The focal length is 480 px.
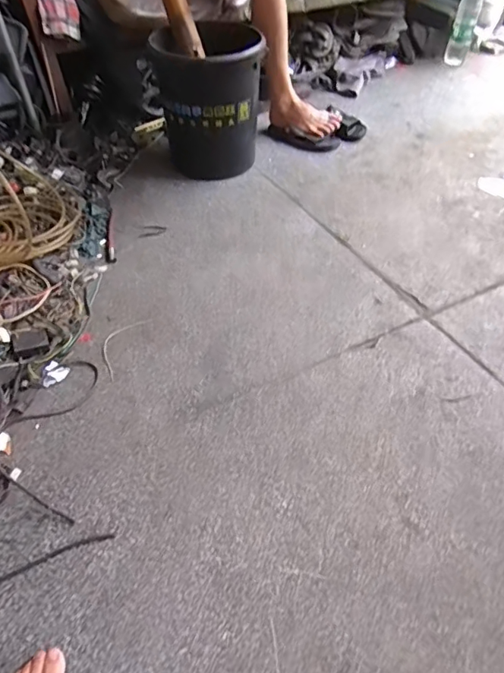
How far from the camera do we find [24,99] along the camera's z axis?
4.850 feet

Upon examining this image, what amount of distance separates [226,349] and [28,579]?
0.53 m

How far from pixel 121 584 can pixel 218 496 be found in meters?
0.19

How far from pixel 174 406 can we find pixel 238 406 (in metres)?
0.12

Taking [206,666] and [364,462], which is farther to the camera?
[364,462]

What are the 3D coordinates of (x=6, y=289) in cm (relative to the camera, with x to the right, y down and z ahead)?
(-55.0, -10.6, 107.5)

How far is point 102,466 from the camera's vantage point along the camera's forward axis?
2.760 feet

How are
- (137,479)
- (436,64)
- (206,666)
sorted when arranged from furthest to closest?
(436,64) > (137,479) > (206,666)

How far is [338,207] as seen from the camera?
4.574ft

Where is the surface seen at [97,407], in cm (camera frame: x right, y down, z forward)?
(-29.7, 13.7, 92.3)

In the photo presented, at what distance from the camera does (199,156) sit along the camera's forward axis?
145.1cm

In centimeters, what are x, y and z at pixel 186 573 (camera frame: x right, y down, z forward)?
(-10.0, 35.9, 72.6)

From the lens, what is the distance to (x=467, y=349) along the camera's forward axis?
1038 millimetres

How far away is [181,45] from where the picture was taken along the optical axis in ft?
4.71

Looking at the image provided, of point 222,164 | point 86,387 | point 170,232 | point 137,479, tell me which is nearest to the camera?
point 137,479

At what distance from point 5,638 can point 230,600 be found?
31.8cm

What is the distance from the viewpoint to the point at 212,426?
2.947 ft

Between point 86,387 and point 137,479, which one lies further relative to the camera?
point 86,387

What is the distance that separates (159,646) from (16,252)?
904 mm

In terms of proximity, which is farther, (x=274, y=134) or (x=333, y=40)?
(x=333, y=40)

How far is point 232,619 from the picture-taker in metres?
0.69

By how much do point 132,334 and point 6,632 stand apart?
22.58 inches

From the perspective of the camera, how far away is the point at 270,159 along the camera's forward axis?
1.65 m
